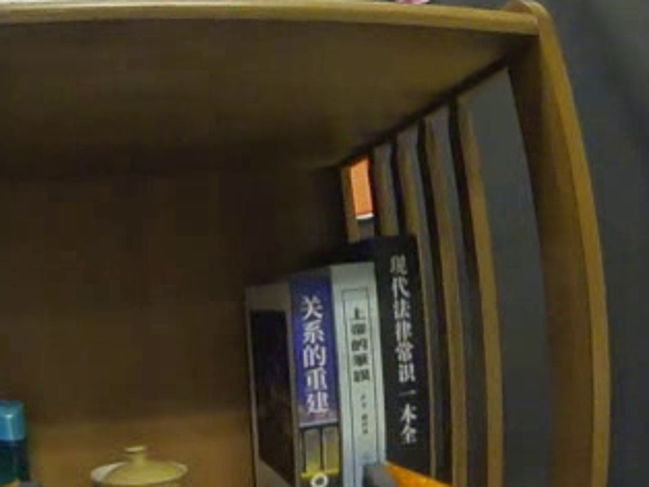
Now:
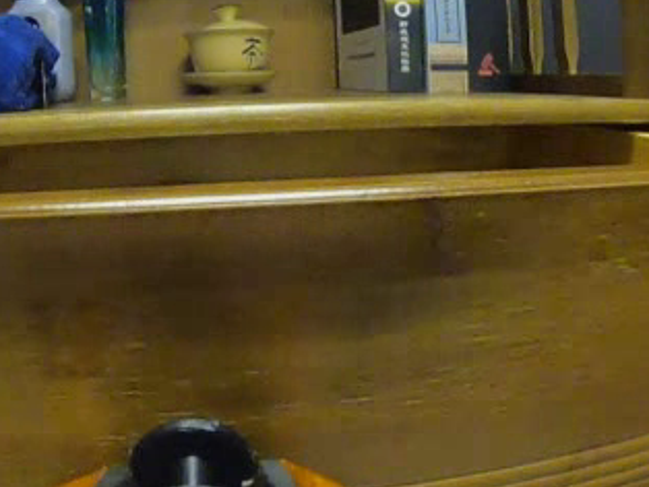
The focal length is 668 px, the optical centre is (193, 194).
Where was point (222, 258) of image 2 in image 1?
moved
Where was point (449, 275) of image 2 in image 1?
out of view
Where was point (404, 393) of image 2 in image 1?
out of view
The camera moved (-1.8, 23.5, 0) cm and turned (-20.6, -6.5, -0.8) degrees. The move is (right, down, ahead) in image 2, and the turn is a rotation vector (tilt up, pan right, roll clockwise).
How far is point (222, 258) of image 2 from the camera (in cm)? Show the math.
Same point in image 1: it moved, so can't triangulate
Depth by eye: about 13.9 cm
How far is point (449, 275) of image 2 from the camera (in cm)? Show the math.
Same point in image 1: out of view, so can't triangulate
Depth by eye: about 14.1 cm
